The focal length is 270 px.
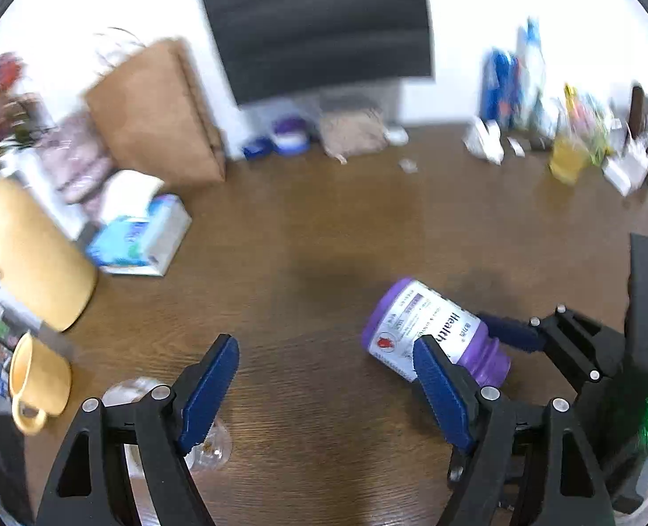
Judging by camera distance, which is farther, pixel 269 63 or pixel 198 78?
pixel 198 78

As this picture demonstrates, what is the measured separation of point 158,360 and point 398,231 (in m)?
0.295

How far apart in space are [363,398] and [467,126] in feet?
1.663

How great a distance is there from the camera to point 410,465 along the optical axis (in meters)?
0.152

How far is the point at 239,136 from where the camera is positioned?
1.453ft

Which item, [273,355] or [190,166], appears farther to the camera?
[190,166]

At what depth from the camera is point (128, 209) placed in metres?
0.281

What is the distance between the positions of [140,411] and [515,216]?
0.381 m

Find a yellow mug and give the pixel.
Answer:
(38, 382)

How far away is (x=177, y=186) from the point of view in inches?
16.11

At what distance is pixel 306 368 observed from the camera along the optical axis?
214mm

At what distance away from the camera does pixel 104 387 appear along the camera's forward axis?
217 millimetres

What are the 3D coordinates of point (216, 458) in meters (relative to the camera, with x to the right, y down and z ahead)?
(-0.087, 0.157, 0.165)

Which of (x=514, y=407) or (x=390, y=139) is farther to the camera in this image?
(x=390, y=139)

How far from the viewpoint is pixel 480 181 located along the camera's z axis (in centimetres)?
32.3

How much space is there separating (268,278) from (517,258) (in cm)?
27.1

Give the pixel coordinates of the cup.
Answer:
(127, 391)

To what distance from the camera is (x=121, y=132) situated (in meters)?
0.325

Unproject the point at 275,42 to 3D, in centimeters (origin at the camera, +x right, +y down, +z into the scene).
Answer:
(-5.5, -24.8, 22.9)
